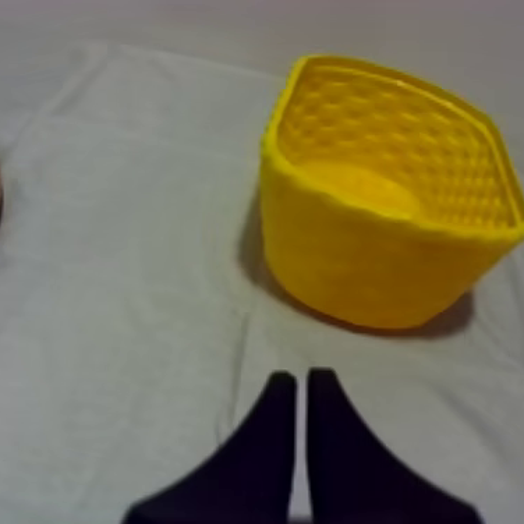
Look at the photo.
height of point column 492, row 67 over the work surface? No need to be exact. ~0.08 m
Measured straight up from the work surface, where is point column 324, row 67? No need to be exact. ~0.10 m
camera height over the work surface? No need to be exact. ~0.27 m
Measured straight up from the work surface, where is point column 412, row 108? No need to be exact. ~0.08 m
